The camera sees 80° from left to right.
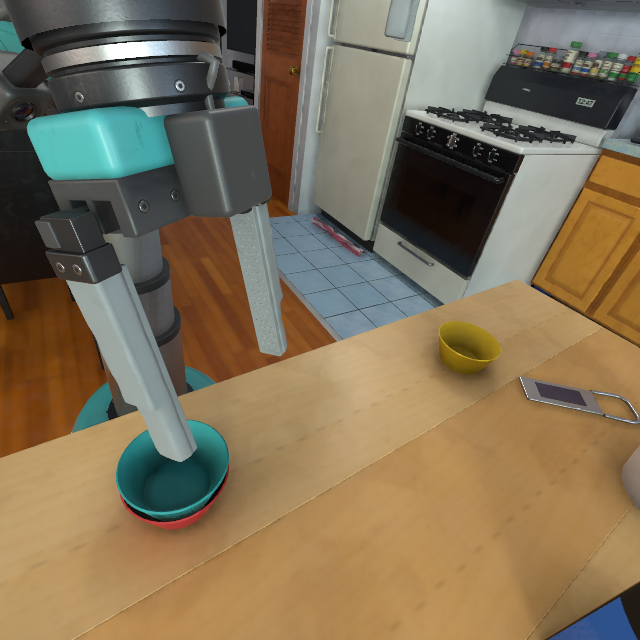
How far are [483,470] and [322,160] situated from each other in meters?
2.745

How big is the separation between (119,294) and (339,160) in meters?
2.659

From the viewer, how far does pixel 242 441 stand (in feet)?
0.960

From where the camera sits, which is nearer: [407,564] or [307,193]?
[407,564]

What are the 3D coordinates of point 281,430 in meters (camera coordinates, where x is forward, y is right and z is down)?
(0.306, -0.031, 0.089)

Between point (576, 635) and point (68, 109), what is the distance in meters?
0.323

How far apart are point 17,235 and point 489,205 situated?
182.0 centimetres

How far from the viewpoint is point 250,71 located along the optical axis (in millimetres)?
5104

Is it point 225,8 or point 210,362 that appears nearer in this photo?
point 210,362

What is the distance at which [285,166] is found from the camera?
9.895ft

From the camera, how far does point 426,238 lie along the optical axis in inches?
84.68

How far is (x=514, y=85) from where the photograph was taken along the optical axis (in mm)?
2157

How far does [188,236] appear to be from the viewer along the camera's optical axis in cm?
247.2

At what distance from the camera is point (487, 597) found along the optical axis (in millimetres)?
231

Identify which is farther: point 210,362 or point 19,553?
point 210,362

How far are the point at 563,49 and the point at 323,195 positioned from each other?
1.594 metres

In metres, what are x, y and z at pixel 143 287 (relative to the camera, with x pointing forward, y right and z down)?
(0.647, -0.300, -0.055)

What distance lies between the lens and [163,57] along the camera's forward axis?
0.123 meters

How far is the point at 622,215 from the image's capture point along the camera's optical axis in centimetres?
189.6

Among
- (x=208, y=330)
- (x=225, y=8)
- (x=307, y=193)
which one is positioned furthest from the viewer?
(x=225, y=8)

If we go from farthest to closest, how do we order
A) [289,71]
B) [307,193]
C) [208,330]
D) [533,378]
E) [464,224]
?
[307,193] → [289,71] → [464,224] → [208,330] → [533,378]

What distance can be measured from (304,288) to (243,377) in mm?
1830

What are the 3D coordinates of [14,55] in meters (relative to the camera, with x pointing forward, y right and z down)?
(0.170, -0.136, -0.118)
